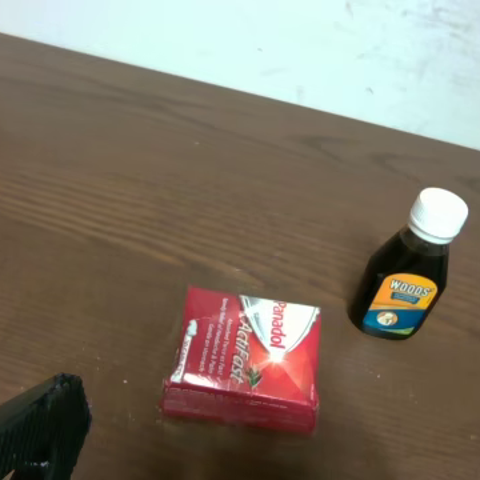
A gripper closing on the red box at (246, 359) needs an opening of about 8 centimetres.
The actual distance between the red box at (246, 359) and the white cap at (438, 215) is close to 14 centimetres.
